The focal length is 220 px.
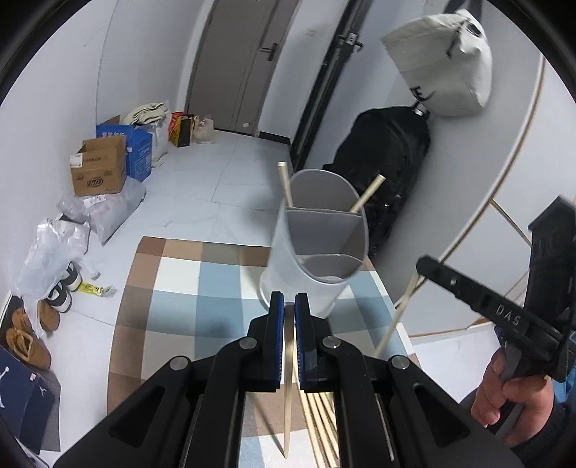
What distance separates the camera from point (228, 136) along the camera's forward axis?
79.41 inches

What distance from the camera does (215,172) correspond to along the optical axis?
54.93 inches

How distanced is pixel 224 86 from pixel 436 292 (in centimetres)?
244.8

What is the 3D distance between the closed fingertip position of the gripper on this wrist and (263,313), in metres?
0.180

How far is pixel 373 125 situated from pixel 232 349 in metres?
0.530

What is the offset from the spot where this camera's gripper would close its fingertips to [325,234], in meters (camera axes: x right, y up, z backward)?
(0.048, 0.048, -0.145)

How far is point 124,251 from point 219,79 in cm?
200.8

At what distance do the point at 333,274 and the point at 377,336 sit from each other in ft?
0.512

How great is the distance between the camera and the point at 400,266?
49.5 cm

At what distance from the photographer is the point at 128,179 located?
0.881 meters

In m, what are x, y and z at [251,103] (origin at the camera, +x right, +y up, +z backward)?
(-0.381, 1.495, -1.971)

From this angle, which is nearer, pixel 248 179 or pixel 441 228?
pixel 441 228

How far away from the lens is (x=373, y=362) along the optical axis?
0.069m

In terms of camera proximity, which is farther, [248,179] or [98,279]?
[248,179]

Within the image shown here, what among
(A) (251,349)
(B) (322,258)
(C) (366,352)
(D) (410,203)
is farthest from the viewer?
(D) (410,203)

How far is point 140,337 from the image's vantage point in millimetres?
208

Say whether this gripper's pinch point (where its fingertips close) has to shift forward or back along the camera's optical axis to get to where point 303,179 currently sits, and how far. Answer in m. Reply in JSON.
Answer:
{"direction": "forward", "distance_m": 0.124}

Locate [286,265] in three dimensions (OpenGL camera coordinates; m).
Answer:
(-0.001, -0.021, -0.237)

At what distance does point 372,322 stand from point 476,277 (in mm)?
348

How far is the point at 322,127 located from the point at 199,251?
1209 millimetres

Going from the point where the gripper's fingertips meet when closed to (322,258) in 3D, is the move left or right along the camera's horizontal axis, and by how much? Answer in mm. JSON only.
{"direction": "right", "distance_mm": 39}

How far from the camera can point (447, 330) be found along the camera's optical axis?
2.588 feet

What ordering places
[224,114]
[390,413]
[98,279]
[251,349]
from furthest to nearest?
[224,114]
[98,279]
[251,349]
[390,413]

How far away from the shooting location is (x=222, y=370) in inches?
2.44

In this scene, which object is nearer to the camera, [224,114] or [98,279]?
[98,279]

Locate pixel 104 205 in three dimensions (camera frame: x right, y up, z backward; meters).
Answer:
(-0.787, 0.175, -0.704)

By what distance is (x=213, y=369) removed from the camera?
0.063 metres
